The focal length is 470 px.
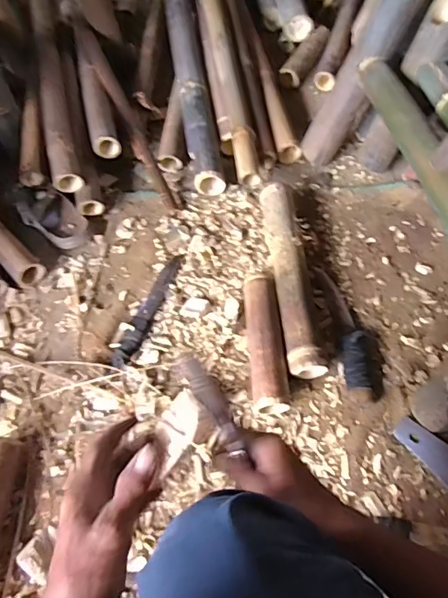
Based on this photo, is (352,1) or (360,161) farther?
(352,1)

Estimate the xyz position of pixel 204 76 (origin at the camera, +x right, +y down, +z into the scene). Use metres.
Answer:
(-0.041, -0.539, 1.157)

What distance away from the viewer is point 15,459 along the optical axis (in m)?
0.759

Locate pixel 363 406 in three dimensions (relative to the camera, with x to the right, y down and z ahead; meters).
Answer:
(0.223, 0.169, 0.720)

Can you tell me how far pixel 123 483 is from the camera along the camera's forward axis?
41.2cm

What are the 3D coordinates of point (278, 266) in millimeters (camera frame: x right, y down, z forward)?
(103, -60, 850)

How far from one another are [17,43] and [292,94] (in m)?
0.685

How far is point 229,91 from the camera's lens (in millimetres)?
1090

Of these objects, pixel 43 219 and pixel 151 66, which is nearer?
pixel 43 219

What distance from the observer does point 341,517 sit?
417mm

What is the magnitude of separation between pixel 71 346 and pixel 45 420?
5.38 inches

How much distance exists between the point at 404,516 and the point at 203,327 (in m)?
0.449

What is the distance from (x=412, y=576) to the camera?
380 millimetres

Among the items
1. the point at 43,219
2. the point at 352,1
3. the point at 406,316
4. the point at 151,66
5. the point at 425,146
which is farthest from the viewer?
the point at 352,1

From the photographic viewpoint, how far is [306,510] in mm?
423

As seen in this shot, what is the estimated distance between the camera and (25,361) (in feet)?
2.921

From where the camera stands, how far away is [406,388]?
29.03 inches

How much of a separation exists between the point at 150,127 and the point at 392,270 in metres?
0.685

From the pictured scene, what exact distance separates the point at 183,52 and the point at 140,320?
707mm

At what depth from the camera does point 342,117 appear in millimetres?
955

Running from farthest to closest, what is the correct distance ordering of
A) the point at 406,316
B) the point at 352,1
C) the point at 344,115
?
the point at 352,1, the point at 344,115, the point at 406,316

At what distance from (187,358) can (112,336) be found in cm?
14.1

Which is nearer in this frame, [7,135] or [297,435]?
[297,435]
